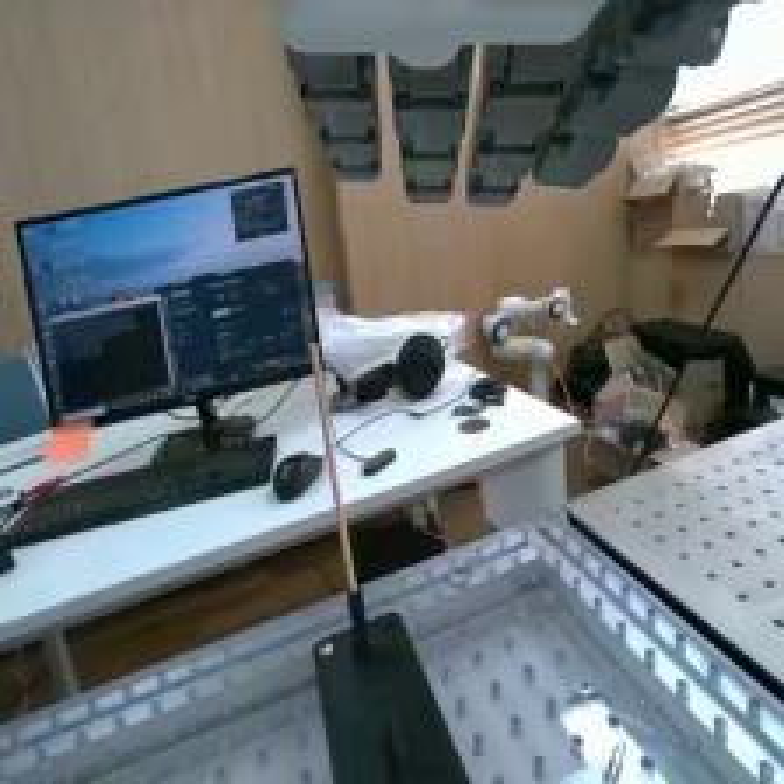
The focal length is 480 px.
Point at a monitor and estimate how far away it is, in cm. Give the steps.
Location: (173, 299)
Endpoints: (35, 340), (310, 290)
Apparent span = √((310 − 35)² + (340 − 290)²) = 280 px
Physical span ≈ 54.9 cm
Distance from the camera = focal length × physical span ÷ apparent span = 480 × 54.9 ÷ 280 = 94.1 cm
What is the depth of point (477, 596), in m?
0.391
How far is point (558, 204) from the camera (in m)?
3.041
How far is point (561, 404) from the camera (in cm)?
316.9
